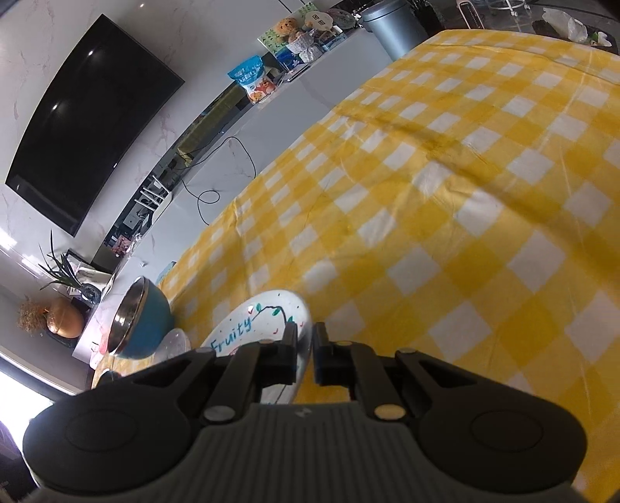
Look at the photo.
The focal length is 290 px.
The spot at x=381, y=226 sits 22 cm from the camera.
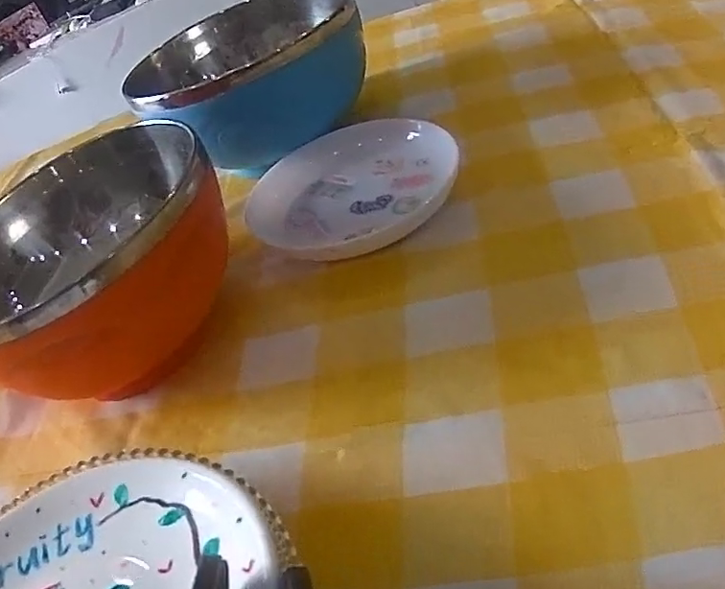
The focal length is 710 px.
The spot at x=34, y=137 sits 155 cm from the camera.
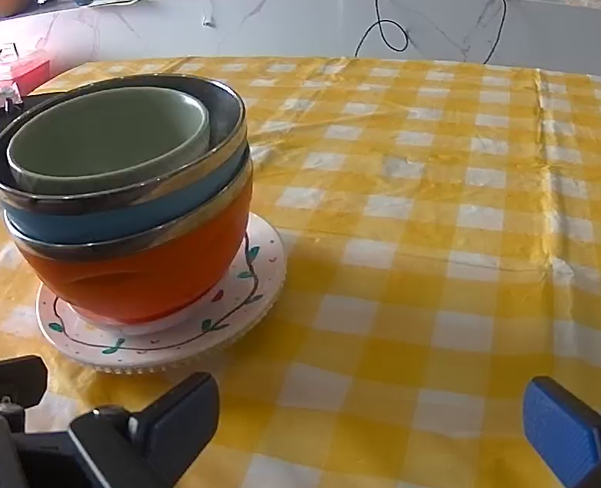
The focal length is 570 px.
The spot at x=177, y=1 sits 167 cm from the camera.
